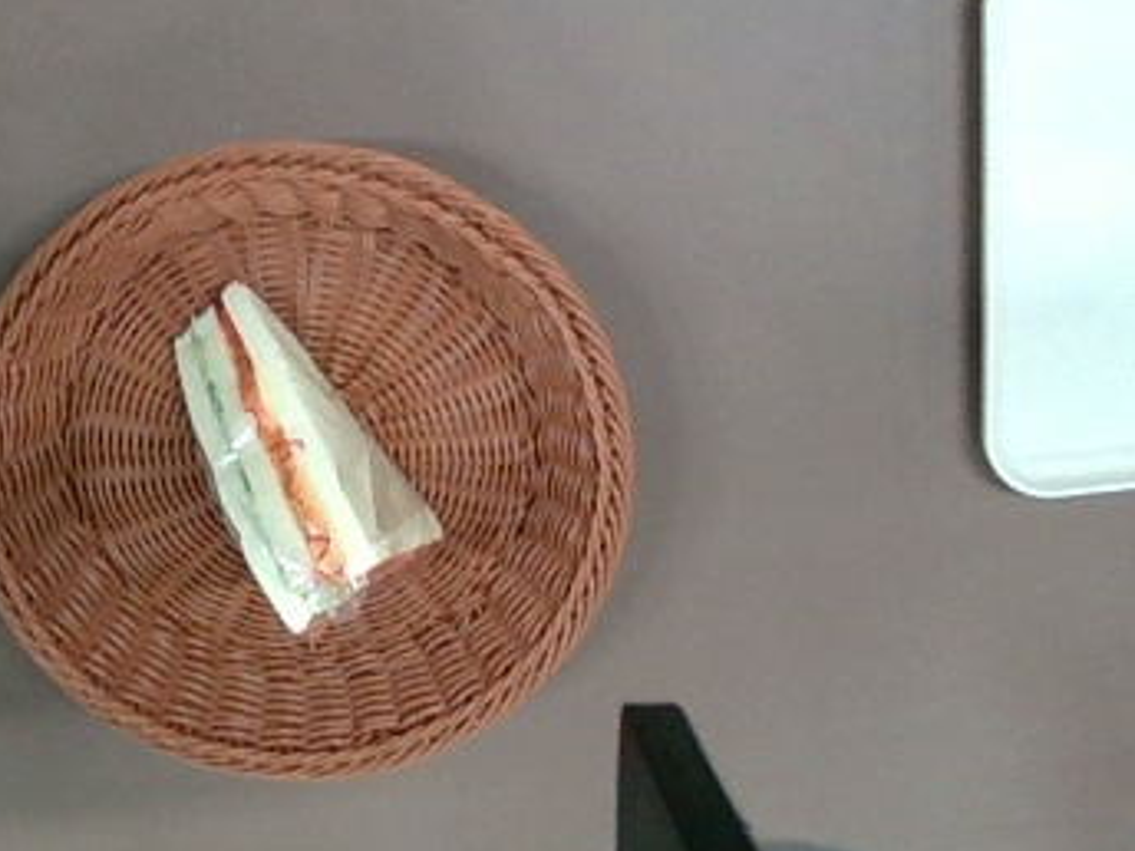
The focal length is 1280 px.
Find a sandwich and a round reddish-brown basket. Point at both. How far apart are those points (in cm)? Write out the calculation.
Sandwich: at (298, 453), depth ≈ 51.1 cm
Round reddish-brown basket: at (90, 582), depth ≈ 59.9 cm
Difference across the image ≈ 12.7 cm
Depth difference = 59.9 - 51.1 = 8.8 cm
Straight-line distance = √(difference across the image² + depth difference²) = √(12.7² + 8.8²) = 15.5 cm
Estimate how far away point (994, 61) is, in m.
0.567
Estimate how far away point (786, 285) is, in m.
0.595
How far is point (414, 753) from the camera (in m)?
0.583
